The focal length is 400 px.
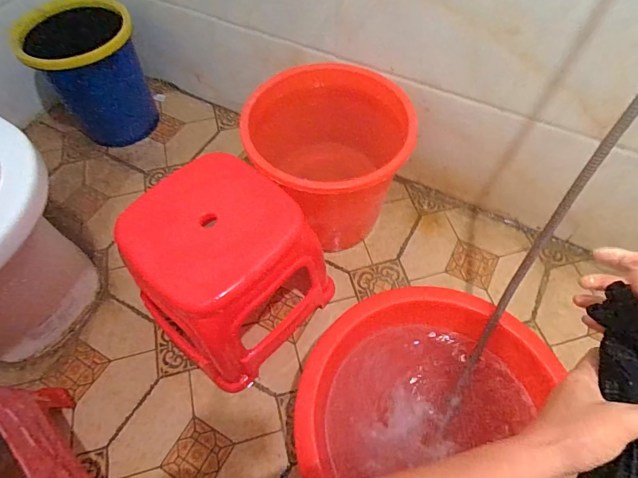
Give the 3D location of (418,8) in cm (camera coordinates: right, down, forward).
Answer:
(17.0, -39.1, 67.2)

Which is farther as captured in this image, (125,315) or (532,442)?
(125,315)

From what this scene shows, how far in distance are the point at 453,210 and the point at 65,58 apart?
955 millimetres

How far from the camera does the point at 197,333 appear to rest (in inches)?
24.69

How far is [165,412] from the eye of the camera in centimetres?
71.7

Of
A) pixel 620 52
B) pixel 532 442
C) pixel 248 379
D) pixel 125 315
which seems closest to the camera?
pixel 532 442

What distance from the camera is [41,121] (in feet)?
3.48

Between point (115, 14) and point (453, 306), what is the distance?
98.8cm

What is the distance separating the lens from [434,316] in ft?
2.29

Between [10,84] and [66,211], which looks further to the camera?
[10,84]

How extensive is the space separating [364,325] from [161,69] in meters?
0.97

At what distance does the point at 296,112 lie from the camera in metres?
0.75

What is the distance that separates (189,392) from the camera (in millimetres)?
734

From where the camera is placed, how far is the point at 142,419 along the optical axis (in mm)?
714

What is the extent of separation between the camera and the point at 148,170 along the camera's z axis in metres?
1.00

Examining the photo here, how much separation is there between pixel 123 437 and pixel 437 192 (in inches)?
32.66

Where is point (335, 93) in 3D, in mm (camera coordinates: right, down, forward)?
(31, -276, 750)

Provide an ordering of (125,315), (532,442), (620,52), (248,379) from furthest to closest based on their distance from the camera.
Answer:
(125,315) → (248,379) → (620,52) → (532,442)

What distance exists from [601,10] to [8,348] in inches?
42.78

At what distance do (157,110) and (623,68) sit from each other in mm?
1036

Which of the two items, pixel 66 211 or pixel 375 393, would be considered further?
pixel 66 211

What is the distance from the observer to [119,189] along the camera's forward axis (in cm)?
97.7

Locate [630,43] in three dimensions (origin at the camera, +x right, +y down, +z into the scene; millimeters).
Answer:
(447, -281, 567)
